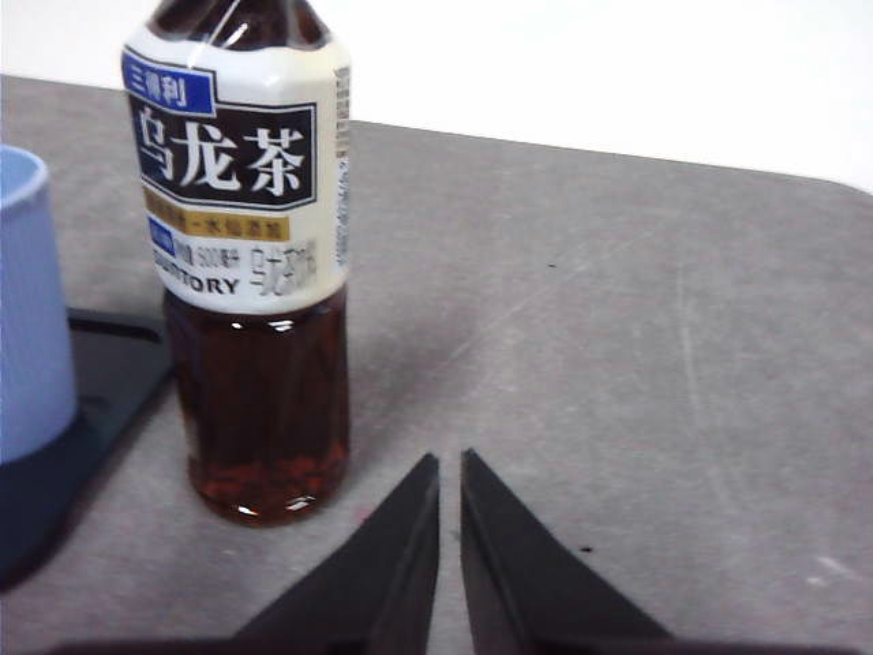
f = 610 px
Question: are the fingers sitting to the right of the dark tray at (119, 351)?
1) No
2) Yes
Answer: 2)

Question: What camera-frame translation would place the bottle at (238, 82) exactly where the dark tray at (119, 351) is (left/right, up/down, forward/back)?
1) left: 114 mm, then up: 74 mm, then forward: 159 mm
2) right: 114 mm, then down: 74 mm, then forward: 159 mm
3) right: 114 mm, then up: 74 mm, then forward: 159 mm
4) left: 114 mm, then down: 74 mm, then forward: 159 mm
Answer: 4)

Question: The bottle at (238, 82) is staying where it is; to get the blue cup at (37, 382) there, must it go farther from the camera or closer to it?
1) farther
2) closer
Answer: 2)

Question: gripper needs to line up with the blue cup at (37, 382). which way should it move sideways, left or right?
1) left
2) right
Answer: 1)

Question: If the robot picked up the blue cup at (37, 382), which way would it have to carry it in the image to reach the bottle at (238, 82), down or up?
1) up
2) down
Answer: 1)

